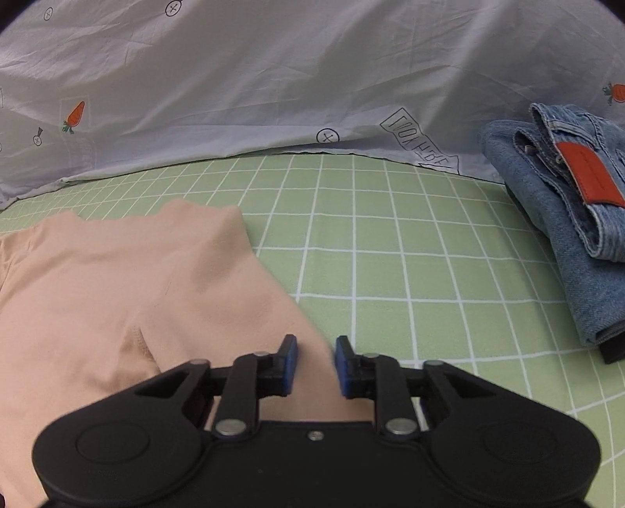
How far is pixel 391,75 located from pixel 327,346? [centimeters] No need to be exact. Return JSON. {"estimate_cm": 31}
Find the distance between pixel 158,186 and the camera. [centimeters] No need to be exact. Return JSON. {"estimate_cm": 33}
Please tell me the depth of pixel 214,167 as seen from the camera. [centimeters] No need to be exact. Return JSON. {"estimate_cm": 35}
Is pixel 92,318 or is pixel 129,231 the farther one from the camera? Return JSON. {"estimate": "pixel 129,231"}
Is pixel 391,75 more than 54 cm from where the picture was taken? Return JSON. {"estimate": false}
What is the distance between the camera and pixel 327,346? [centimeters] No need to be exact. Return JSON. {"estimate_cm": 15}
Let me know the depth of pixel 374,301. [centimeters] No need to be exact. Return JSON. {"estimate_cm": 19}
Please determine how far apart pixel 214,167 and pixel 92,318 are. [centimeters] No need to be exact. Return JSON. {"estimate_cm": 25}
